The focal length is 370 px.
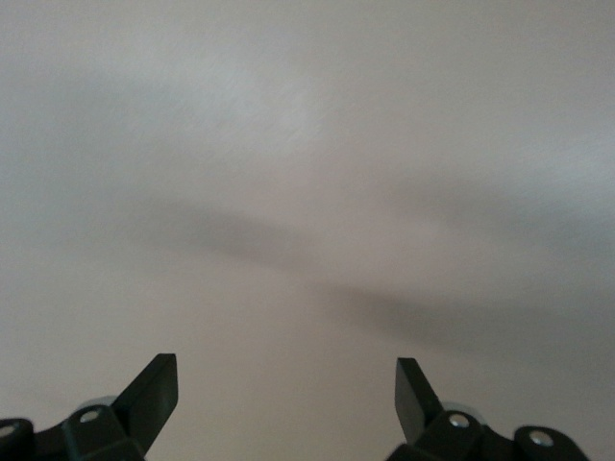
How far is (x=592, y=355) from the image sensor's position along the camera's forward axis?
0.27m

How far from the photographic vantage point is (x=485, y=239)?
0.859 ft

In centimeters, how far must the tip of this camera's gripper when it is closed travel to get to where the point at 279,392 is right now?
17.0

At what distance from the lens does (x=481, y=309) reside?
0.27 m

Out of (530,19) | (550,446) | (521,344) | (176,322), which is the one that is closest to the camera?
(550,446)

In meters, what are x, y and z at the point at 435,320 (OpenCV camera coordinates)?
(0.095, 0.065, 0.281)

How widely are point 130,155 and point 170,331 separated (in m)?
0.15

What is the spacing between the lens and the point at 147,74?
0.896 feet

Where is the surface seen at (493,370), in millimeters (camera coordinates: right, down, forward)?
(140, 104, 283)

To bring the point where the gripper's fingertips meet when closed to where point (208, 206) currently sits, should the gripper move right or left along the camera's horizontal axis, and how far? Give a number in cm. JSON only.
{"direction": "left", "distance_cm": 6.9}

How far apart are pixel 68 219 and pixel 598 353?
0.43 m

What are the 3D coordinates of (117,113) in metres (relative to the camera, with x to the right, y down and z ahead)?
(-0.148, -0.093, 0.283)

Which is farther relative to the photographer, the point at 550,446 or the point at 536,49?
the point at 536,49

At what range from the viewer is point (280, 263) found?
29.0 cm

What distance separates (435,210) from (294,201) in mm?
102

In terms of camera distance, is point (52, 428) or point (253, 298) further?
point (253, 298)

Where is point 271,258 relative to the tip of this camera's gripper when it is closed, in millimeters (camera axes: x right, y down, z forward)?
(-20, -43, 126)

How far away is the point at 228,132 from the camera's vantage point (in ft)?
0.89

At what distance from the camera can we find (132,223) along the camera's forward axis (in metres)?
0.30

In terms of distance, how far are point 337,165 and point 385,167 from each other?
0.03 metres

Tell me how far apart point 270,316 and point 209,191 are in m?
0.11

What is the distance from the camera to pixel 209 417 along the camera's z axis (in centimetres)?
33.5

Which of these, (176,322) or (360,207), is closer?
(360,207)

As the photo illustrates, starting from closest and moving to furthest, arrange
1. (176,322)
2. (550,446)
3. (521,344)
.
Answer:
(550,446)
(521,344)
(176,322)

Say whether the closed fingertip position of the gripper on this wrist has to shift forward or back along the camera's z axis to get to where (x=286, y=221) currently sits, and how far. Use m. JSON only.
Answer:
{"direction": "forward", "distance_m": 0.117}

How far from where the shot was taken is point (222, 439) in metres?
0.34

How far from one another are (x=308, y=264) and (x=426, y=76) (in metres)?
0.15
